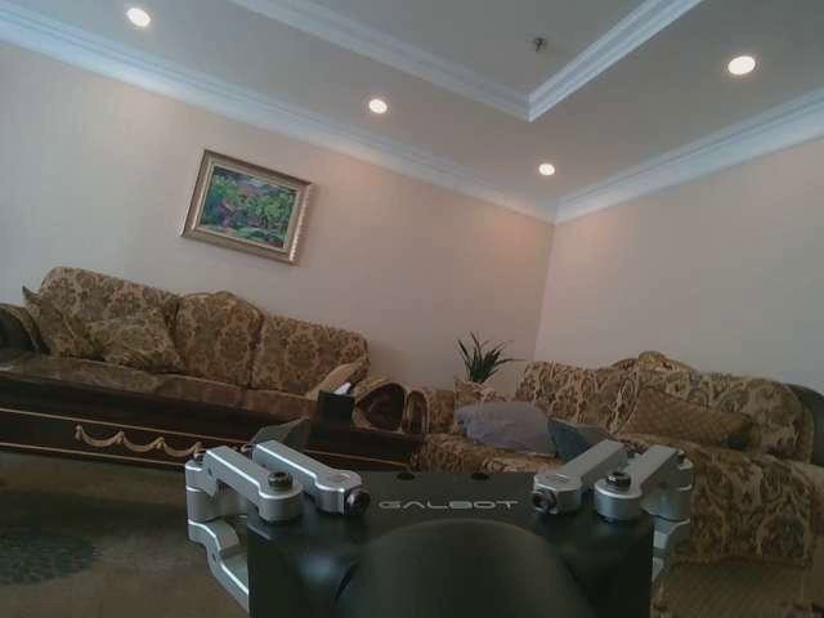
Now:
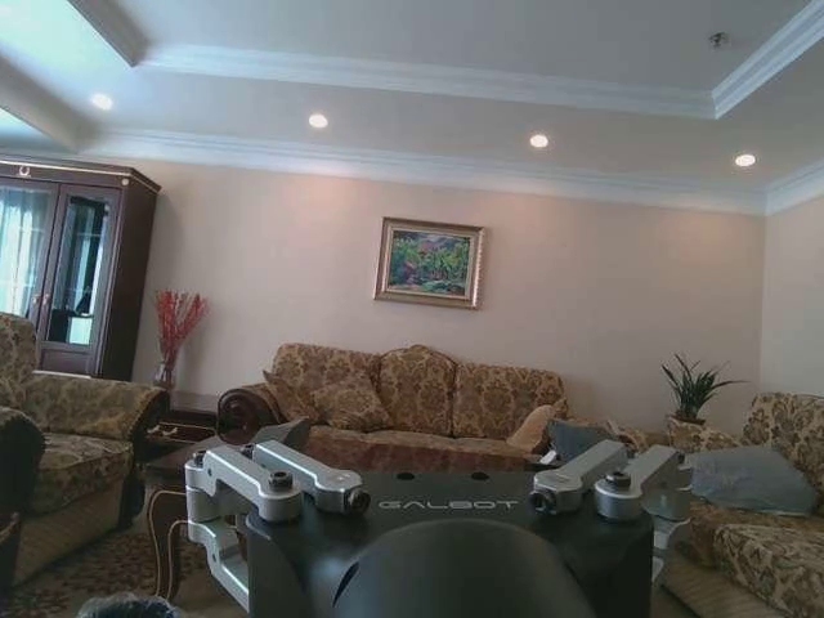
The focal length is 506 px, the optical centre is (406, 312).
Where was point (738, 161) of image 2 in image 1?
[541, 169]
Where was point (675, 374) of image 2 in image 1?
[468, 349]
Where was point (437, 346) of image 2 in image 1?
[245, 295]
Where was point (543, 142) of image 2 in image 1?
[381, 108]
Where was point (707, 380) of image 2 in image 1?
[493, 356]
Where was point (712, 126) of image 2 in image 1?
[525, 129]
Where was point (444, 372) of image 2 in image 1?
[250, 322]
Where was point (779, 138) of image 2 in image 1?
[573, 153]
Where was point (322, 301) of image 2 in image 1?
[116, 228]
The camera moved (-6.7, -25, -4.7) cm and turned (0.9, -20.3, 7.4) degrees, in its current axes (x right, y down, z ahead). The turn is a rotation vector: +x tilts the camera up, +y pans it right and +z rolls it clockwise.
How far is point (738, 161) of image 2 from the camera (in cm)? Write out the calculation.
Same point in image 1: (541, 169)
Lens distortion: small
Corrected for the turn = (541, 169) rotated by (-0.9, 20.3, -7.4) degrees = (737, 122)
Disparity in y = 122 - 161 = -39 px
Pixels from centre = 122 - 312 = -190 px
Depth = (focal length × move down - pixels from centre × move ahead) / disparity = (506 × (-25) - (-190) × (-4.7)) / (-39) = (-12650 - 893) / (-39) = -13543 / (-39) = 347.3 cm
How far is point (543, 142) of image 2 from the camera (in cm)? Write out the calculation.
Same point in image 1: (381, 108)
Lens distortion: small
Corrected for the turn = (381, 108) rotated by (-0.9, 20.3, -7.4) degrees = (537, 103)
Disparity in y = 103 - 142 = -39 px
Pixels from centre = 103 - 312 = -209 px
Depth = (focal length × move down - pixels from centre × move ahead) / disparity = (506 × (-25) - (-209) × (-4.7)) / (-39) = (-12650 - 982.3) / (-39) = -13632.3 / (-39) = 349.5 cm
